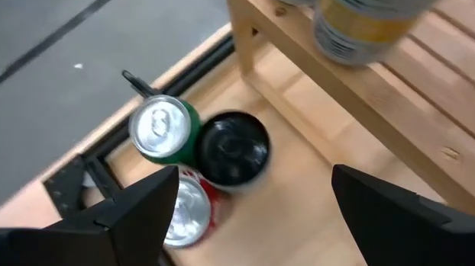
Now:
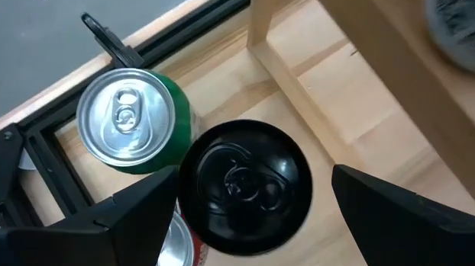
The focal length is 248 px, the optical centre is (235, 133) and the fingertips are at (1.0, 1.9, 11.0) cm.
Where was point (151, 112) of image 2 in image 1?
[175, 122]
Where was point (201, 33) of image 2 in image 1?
[205, 73]
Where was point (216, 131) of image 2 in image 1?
[213, 120]
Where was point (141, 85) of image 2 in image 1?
[168, 106]
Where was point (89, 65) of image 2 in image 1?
[127, 105]
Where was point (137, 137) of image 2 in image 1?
[167, 138]
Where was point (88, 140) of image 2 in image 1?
[138, 144]
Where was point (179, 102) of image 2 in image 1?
[193, 115]
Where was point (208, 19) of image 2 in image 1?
[207, 63]
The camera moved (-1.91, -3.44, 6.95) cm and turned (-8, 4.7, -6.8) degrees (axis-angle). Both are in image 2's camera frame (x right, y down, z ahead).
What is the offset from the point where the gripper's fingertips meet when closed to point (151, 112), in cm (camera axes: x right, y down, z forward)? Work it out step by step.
Same point in image 1: (175, 122)
Lens distortion: small
Corrected for the turn = (175, 122) rotated by (8, -4.7, 6.8) degrees = (156, 78)
Disparity in y = 78 - 112 = -34 px
Pixels from centre = 78 - 133 = -55 px
Depth = (focal length · move down - pixels from centre · move ahead) / disparity = (248 · (-3.44) - (-55) · 6.95) / (-34) = (-853.12 - (-382.25)) / (-34) = -470.87 / (-34) = 13.8 cm
Right of the camera = (x - centre x) · depth / focal length = (151 - 235) · 13.8 / 248 = -4.7 cm
Down from the camera = (y - centre y) · depth / focal length = (112 - 133) · 13.8 / 248 = -1.2 cm
Offset = (right, down, depth) - fingertips = (-4.7, -1.2, 13.8) - (1.0, 1.9, 11.0) = (-5.7, -3.1, 2.8) cm
Is that point where the fingertips would close? no
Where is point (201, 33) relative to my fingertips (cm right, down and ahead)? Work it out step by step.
Same point in image 1: (205, 73)
Lens distortion: small
Corrected for the turn = (205, 73) rotated by (8, -4.7, 6.8) degrees = (192, 29)
Disparity in x = 192 - 201 = -9 px, too small to triangulate
Depth by eye ≈ 26.0 cm
Right of the camera = (x - centre x) · depth / focal length = (201 - 235) · 26.0 / 248 = -3.6 cm
Down from the camera = (y - centre y) · depth / focal length = (33 - 133) · 26.0 / 248 = -10.5 cm
Offset = (right, down, depth) - fingertips = (-3.6, -10.5, 26.0) - (1.0, 1.9, 11.0) = (-4.6, -12.4, 15.0) cm
Is that point where the fingertips would close? no
